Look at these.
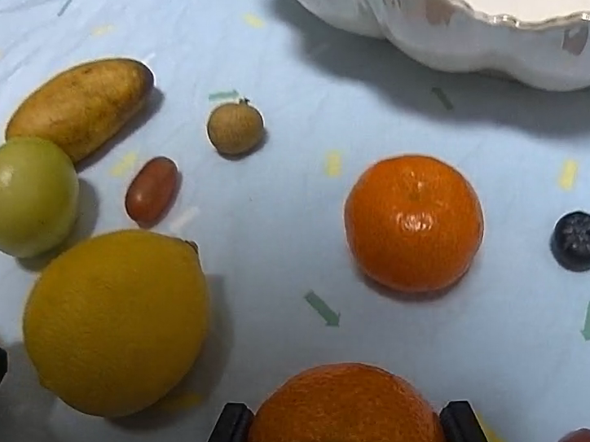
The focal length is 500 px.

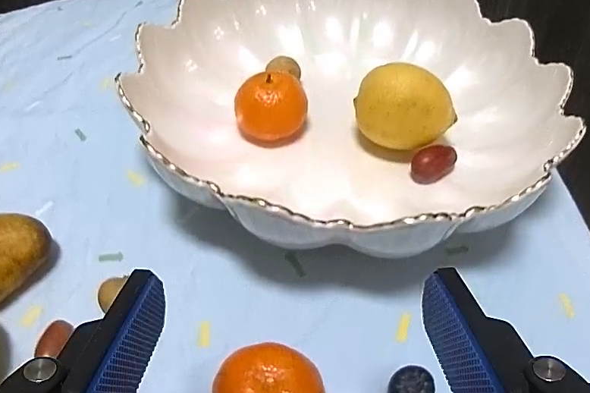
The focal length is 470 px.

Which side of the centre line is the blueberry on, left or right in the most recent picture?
Right

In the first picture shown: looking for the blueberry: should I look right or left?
Right

